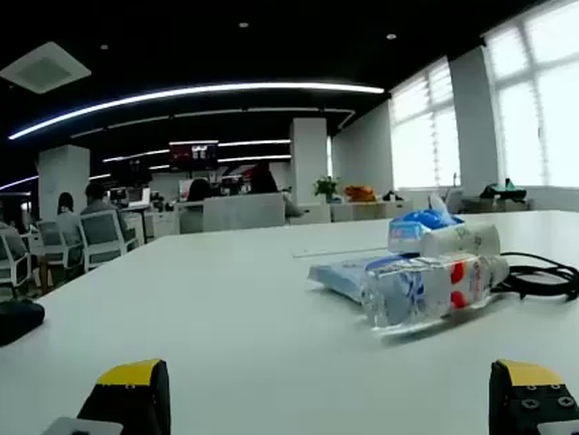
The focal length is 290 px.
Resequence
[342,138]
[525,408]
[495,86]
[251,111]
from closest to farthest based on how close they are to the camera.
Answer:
[525,408], [495,86], [251,111], [342,138]

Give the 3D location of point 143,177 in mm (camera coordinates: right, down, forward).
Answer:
(-2421, -656, 4302)

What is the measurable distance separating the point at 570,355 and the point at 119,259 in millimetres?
836

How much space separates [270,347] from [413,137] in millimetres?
4609

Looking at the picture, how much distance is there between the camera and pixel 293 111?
5778 millimetres

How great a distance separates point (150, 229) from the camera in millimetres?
4153

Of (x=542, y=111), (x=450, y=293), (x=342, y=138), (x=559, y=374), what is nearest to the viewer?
(x=559, y=374)

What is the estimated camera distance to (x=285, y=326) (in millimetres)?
261

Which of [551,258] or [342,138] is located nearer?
[551,258]

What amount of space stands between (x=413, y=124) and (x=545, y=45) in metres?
2.664

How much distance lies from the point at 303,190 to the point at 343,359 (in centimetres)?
563.7

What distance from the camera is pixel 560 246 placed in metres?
0.408

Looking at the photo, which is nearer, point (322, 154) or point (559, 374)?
point (559, 374)

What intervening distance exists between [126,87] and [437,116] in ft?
15.753

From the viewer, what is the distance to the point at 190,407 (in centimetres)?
14.6

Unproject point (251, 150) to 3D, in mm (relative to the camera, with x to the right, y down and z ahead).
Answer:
(-825, -1394, 5951)

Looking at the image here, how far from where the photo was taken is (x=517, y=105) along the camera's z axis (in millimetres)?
2093

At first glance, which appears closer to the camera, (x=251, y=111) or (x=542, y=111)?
(x=542, y=111)

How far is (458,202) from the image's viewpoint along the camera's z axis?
234.0 cm

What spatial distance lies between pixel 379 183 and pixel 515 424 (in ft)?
18.291

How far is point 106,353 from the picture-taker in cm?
20.3

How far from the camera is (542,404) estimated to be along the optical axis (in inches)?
1.92

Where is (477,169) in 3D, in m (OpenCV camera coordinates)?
(2.130, -0.581, 2.777)
